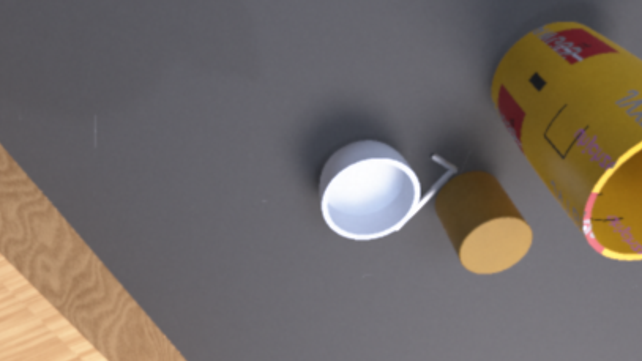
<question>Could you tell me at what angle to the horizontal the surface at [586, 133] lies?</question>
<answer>90°</answer>
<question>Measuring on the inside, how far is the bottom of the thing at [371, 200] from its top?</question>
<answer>14 mm</answer>
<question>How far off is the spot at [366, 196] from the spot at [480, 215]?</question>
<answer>52 mm</answer>
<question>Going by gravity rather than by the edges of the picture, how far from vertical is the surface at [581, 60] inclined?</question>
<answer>2°</answer>
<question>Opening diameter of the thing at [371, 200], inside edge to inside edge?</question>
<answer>40 mm</answer>
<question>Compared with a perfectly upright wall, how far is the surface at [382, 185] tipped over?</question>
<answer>90°</answer>
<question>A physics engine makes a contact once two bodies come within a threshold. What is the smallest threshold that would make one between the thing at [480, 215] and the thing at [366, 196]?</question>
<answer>19 mm</answer>
